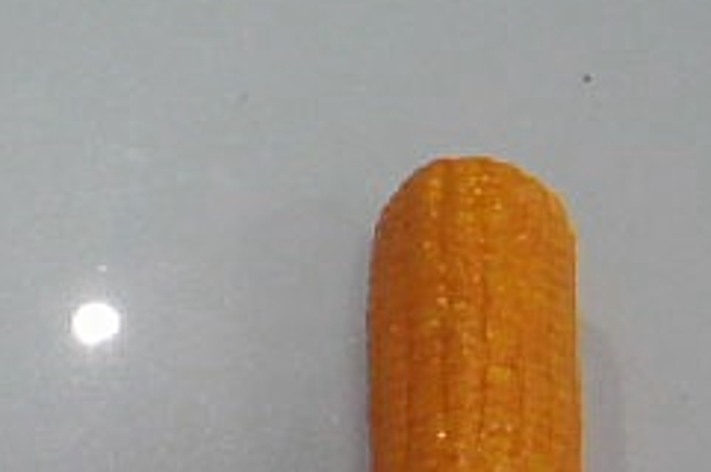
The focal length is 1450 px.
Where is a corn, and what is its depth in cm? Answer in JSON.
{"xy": [470, 269], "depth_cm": 33.4}
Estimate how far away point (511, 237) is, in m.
0.339
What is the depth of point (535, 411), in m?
0.319
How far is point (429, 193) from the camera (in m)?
0.351
